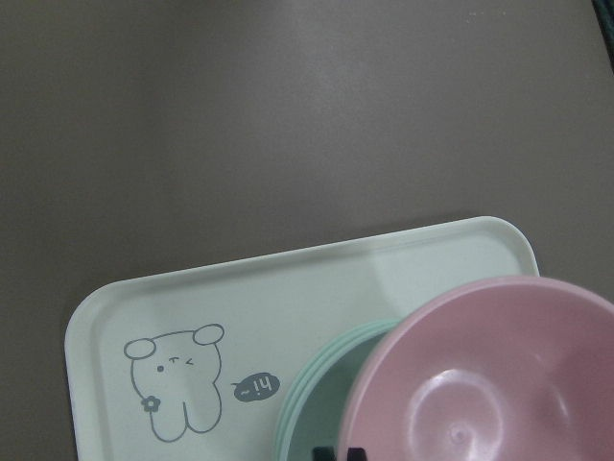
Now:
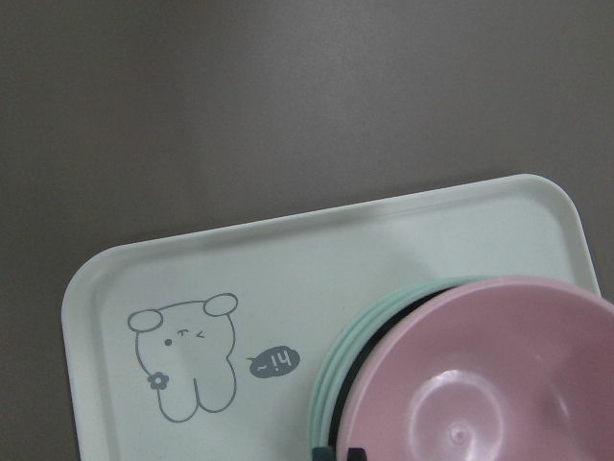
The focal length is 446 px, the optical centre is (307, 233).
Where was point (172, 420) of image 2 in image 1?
[163, 440]
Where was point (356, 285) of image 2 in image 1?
[331, 317]
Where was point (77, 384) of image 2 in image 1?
[77, 407]
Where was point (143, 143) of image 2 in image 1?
[140, 187]
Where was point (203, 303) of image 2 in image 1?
[193, 332]
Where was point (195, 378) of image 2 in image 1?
[184, 402]
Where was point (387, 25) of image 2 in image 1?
[363, 79]
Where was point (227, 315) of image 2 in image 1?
[214, 344]
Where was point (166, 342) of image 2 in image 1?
[158, 368]
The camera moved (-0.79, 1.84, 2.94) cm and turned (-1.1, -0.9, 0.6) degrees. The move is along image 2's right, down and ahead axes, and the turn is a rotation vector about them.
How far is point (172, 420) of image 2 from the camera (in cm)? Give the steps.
Match in image 1: (163, 440)
Lens distortion: small
Without the rotation = (163, 440) rotated by (1.1, 0.9, -0.6) degrees = (174, 430)
Disparity in y = 430 - 420 = 10 px
Pixels from centre = 430 - 233 = 197 px
Depth = (focal length · move down - pixels from centre · move ahead) / disparity = (446 · 1.84 - 197 · 2.94) / 10 = (820.64 - 579.18) / 10 = 241.46 / 10 = 24.1 cm
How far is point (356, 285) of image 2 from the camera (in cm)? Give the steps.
Match in image 1: (331, 317)
Lens distortion: small
Without the rotation = (331, 317) rotated by (1.1, 0.9, -0.6) degrees = (339, 308)
Disparity in y = 308 - 285 = 23 px
Pixels from centre = 308 - 233 = 75 px
Depth = (focal length · move down - pixels from centre · move ahead) / disparity = (446 · 1.84 - 75 · 2.94) / 23 = (820.64 - 220.5) / 23 = 600.14 / 23 = 26.1 cm
